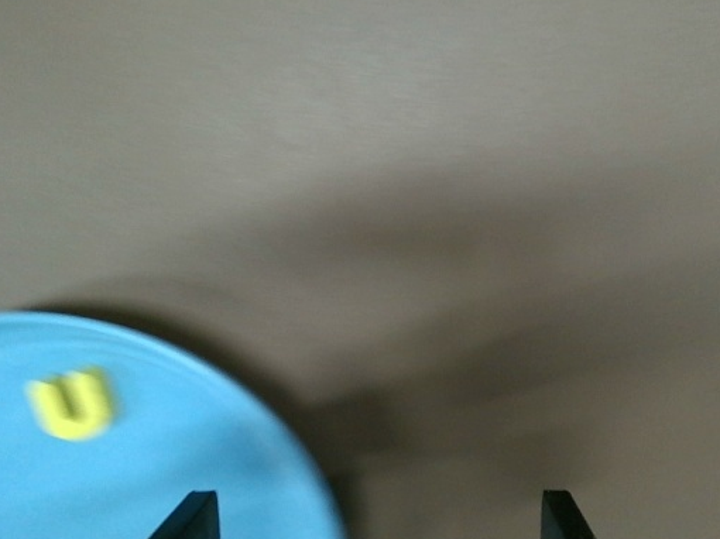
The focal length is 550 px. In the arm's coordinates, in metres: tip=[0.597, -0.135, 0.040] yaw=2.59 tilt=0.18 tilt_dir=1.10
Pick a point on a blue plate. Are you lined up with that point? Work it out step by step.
Blue plate: at (144, 503)
Spot straight below the gripper: (387, 425)
Gap right in the image ≈ -0.095 m
Gap up in the image ≈ -0.027 m
Image right, in the arm's axes = (cos(yaw), sin(yaw)) = (cos(2.59), sin(2.59)) = (-0.852, 0.524)
Image up, in the arm's axes = (-sin(yaw), cos(yaw)) = (-0.524, -0.852)
Move = gap right × image right + gap up × image up = -0.095 × (-0.852, 0.524) + (-0.027) × (-0.524, -0.852) = (0.095, -0.027) m
New position = tip + move = (0.597, -0.135) + (0.095, -0.027) = (0.692, -0.162) m
Distance to move = √(0.095² + (-0.027)²) = 0.099 m
Lined up (within 0.02 m)? 0.099 ≥ 0.02, so no
